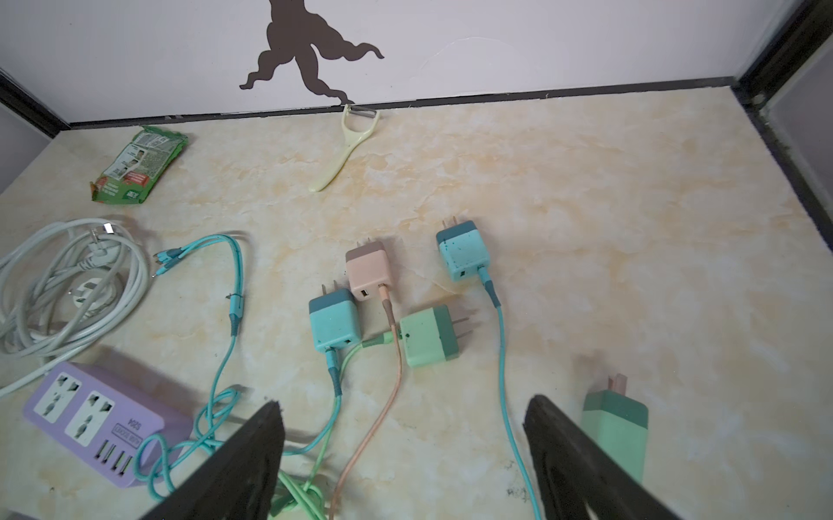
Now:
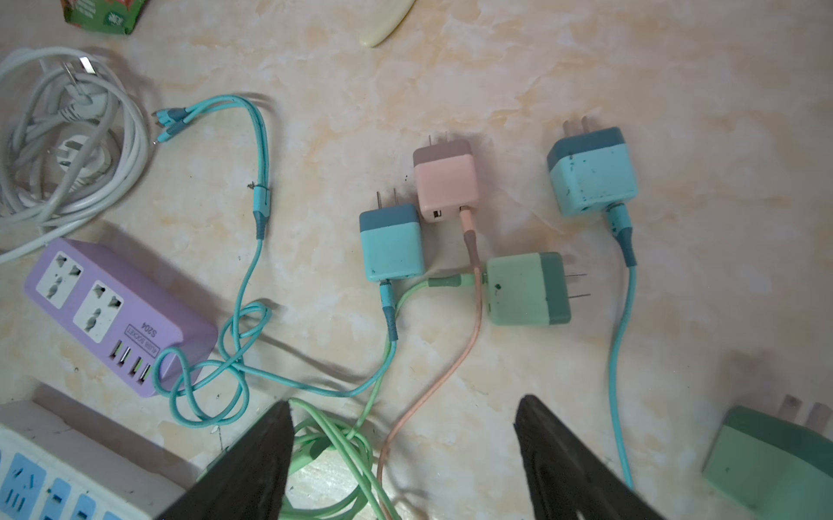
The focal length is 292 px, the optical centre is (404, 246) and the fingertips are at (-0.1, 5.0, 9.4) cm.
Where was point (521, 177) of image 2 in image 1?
[423, 260]
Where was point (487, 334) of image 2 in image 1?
[410, 378]
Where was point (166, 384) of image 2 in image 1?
[145, 470]
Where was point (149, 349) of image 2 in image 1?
[133, 441]
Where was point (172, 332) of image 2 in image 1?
[155, 422]
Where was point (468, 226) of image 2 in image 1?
[384, 297]
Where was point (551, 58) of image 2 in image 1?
[434, 184]
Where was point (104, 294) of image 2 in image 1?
[97, 401]
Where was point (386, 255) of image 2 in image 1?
[328, 328]
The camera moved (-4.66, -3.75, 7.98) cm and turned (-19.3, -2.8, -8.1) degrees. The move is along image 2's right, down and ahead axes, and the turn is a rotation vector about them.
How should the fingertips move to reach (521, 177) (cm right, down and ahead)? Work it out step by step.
In image 1: (423, 260)
Lens distortion: small
With the camera's turn undone = (423, 260) rotated by (19.3, 2.8, 8.1) degrees = (443, 163)
Shift in x = 443 − 521 = -78 px
Pixels from centre = 443 − 404 = 39 px
Depth = (focal length × move right − pixels from centre × move ahead) / shift = (292 × (-4.66) − 39 × 7.98) / (-78) = (-1360.72 − 311.22) / (-78) = -1671.94 / (-78) = 21.4 cm
Right of the camera ≈ 8.6 cm
Down from the camera ≈ -4.8 cm
From the fingertips = (right, down, depth) − fingertips = (8.6, -4.8, 21.4) − (-0.1, 5.0, 9.4) = (8.7, -9.8, 12.0) cm
Would closing now pinch that exact spot? no
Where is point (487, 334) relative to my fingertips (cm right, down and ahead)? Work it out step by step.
In image 1: (410, 378)
Lens distortion: small
With the camera's turn undone = (410, 378) rotated by (19.3, 2.8, 8.1) degrees = (413, 273)
Shift in x = 413 − 487 = -74 px
Pixels from centre = 413 − 404 = 9 px
Depth = (focal length × move right − pixels from centre × move ahead) / shift = (292 × (-4.66) − 9 × 7.98) / (-74) = (-1360.72 − 71.82) / (-74) = -1432.54 / (-74) = 19.4 cm
Right of the camera ≈ 5.5 cm
Down from the camera ≈ 5.4 cm
From the fingertips = (right, down, depth) − fingertips = (5.5, 5.4, 19.4) − (-0.1, 5.0, 9.4) = (5.6, 0.4, 10.0) cm
Would closing now pinch that exact spot? no
